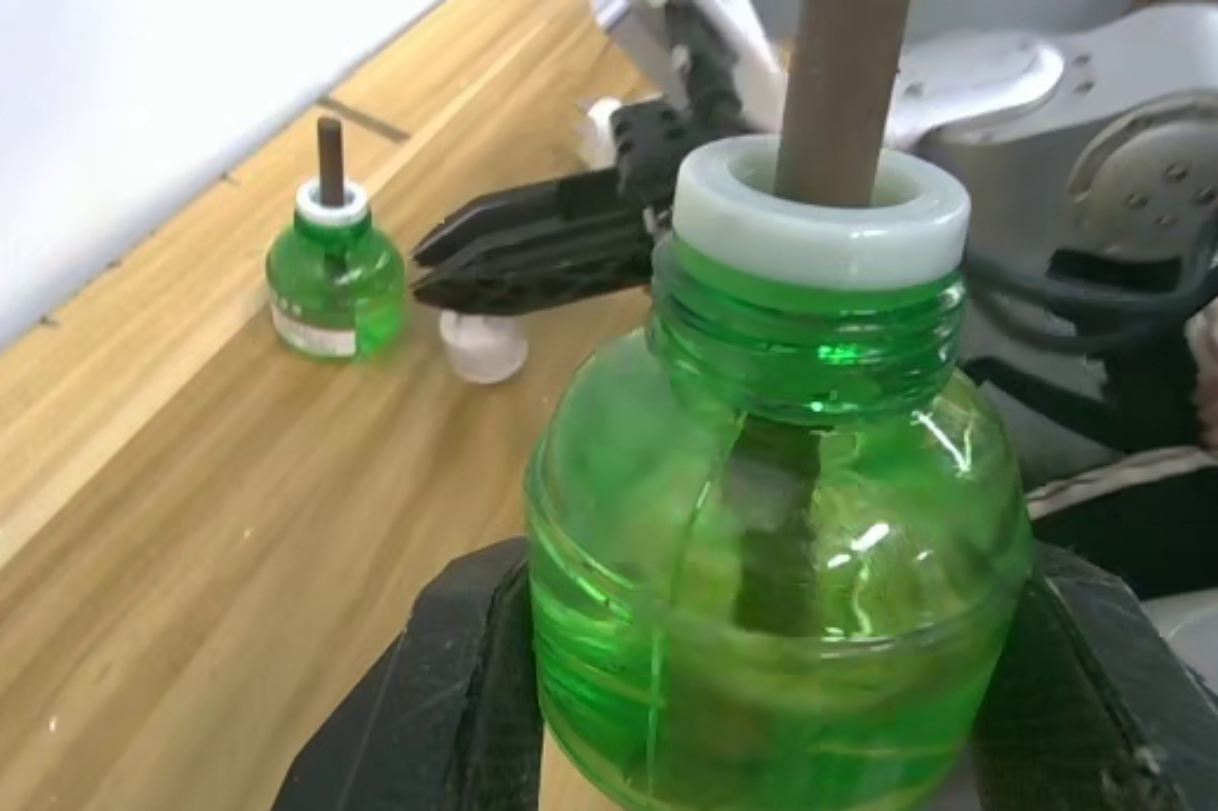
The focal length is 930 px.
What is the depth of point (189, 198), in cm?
35.6
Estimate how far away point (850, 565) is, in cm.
6.8
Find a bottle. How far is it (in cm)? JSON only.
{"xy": [781, 532], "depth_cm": 6.7}
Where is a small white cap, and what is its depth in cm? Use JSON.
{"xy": [485, 346], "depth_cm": 30.5}
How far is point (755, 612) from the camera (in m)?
0.068
